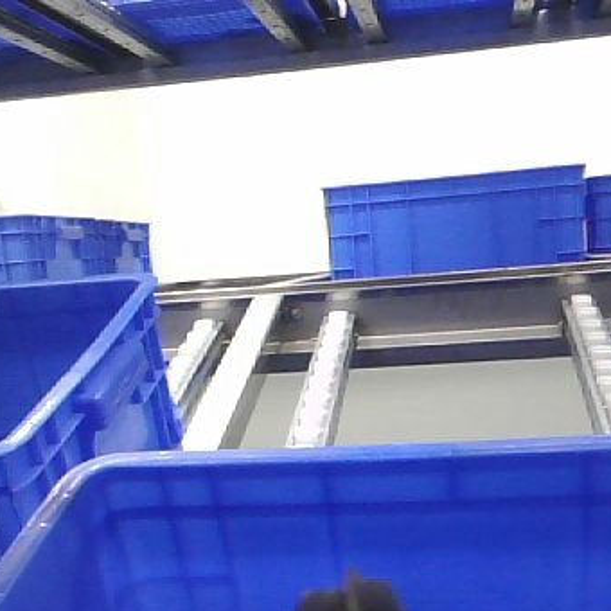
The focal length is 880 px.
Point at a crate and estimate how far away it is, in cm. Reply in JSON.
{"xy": [516, 216], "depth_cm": 131.4}
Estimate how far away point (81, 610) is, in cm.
46.4
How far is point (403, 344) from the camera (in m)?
1.061
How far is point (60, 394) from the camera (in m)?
0.568
